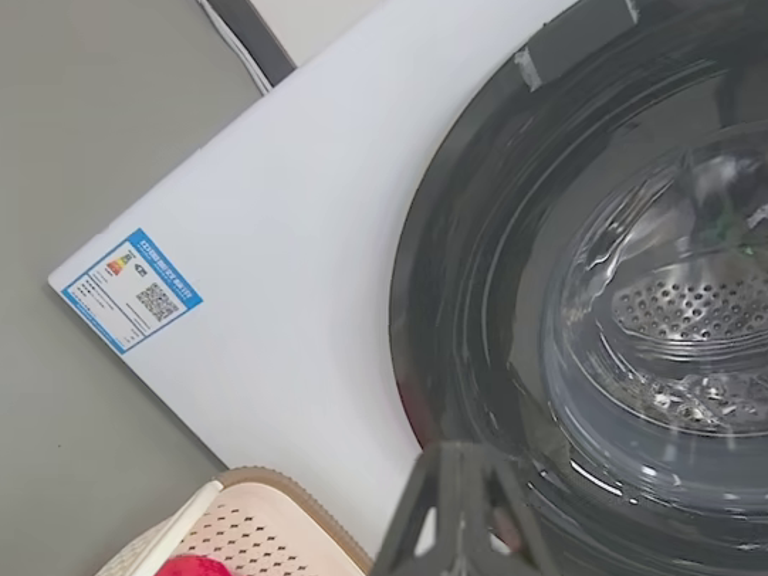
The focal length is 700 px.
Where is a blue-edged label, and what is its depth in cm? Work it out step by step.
Location: (128, 294)
Opposite edges: (100, 258), (159, 329)
Span in pixels = √((159 - 100)² + (329 - 258)²) = 92 px
Real span ≈ 7.2 cm
Depth = focal length × real span / span in pixels = 700 × 7.2 / 92 = 54.8 cm
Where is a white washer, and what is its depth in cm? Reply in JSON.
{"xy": [254, 241], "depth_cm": 51.2}
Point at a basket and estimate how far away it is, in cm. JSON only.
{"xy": [254, 521], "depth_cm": 55.6}
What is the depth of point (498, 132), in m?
0.409
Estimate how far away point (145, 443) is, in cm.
60.4
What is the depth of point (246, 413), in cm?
60.6
